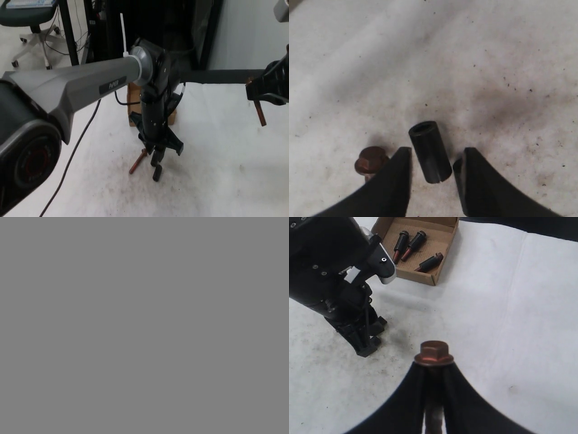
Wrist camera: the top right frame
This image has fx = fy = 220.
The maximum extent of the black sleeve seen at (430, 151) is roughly 37 millimetres.
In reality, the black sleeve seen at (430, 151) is 17 millimetres wide.
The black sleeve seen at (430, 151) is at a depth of 129 millimetres.
